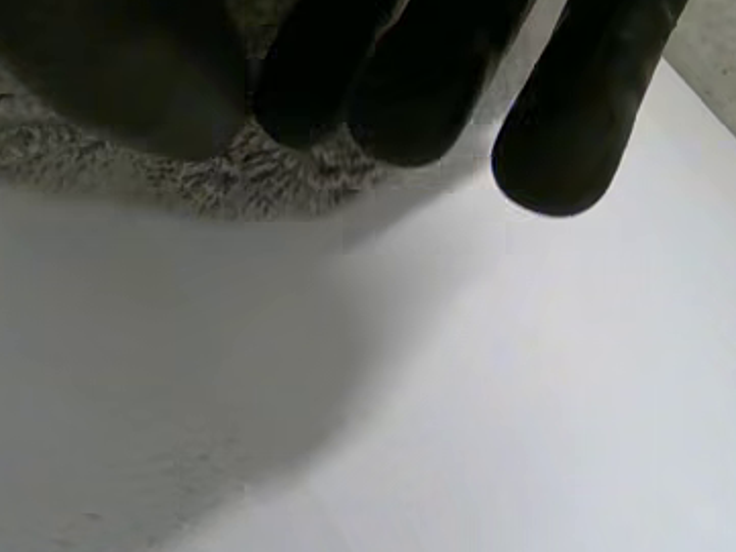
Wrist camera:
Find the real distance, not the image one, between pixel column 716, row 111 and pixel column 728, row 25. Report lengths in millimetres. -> about 61 millimetres
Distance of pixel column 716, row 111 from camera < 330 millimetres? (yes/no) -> no
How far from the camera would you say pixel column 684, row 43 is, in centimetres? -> about 59.9 centimetres
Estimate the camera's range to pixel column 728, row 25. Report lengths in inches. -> about 22.9 inches
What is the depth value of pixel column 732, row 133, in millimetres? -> about 597 millimetres
